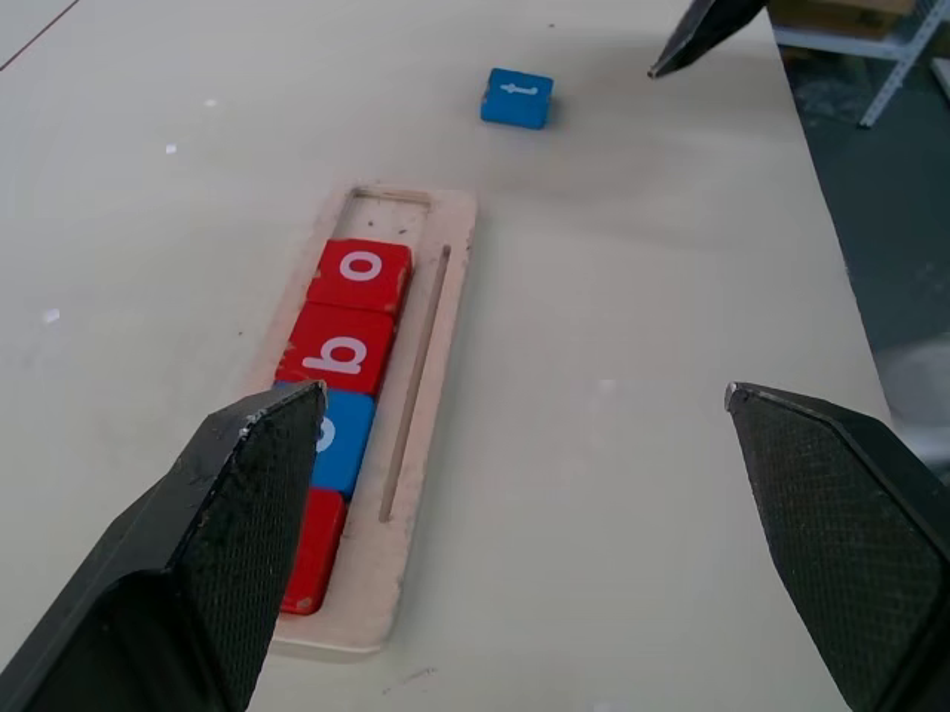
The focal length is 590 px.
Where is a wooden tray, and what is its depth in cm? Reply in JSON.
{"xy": [434, 221], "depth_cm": 22.4}
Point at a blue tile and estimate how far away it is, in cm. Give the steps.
Location: (515, 100)
Edges: (485, 93), (548, 105)
Size in pixels = sqrt((548 - 485)**2 + (105 - 93)**2) = 64 px
Actual size ~ 2.9 cm
Depth = focal length * actual size / size in pixels = 590 * 2.9 / 64 = 26.7 cm
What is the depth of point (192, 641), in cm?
6.0
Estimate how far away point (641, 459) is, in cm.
17.5
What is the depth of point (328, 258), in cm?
20.3
